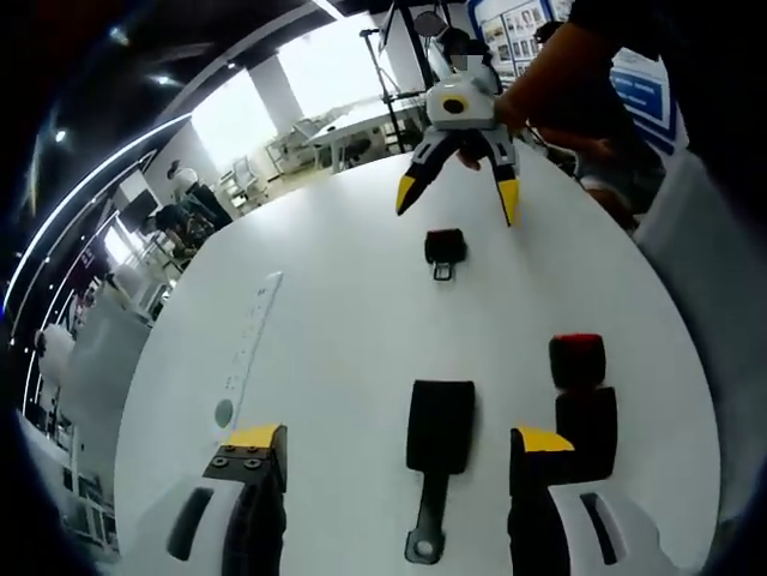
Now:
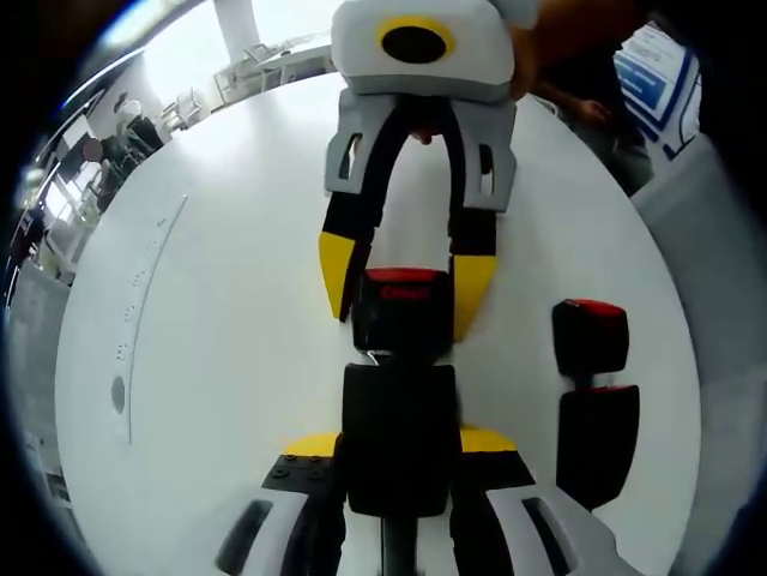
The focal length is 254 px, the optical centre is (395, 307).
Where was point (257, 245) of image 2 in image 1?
[355, 314]
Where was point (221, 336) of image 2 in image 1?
[332, 372]
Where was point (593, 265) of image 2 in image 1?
[589, 306]
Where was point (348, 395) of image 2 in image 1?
[420, 393]
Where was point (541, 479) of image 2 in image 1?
hidden
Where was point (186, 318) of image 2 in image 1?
[302, 361]
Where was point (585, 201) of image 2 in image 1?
[586, 254]
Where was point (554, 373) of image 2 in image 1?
[553, 385]
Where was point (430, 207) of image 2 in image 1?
[469, 284]
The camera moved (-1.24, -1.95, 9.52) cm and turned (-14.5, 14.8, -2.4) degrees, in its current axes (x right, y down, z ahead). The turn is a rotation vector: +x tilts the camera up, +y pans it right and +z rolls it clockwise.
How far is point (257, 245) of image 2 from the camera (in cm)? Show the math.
Same point in image 1: (355, 314)
Lens distortion: too large to triangulate
Estimated depth ≈ 17.1 cm
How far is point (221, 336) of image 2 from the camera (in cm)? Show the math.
Same point in image 1: (332, 372)
Lens distortion: too large to triangulate
Estimated depth ≈ 14.3 cm
